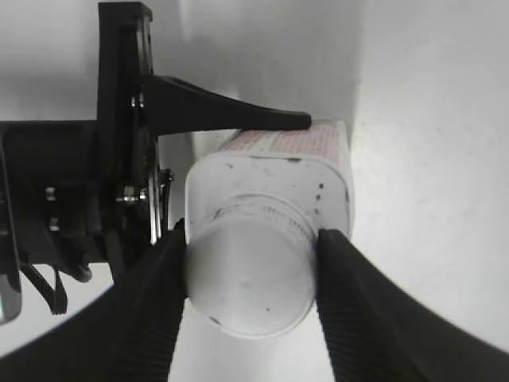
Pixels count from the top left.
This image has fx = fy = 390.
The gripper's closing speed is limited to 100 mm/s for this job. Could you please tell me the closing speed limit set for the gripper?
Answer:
The gripper's closing speed is limited to 100 mm/s.
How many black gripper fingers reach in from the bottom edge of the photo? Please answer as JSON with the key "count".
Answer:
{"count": 2}
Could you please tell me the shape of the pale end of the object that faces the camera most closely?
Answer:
Round, like a disc
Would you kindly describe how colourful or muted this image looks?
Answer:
The image looks muted, mostly black, white and grey with a faint touch of pink.
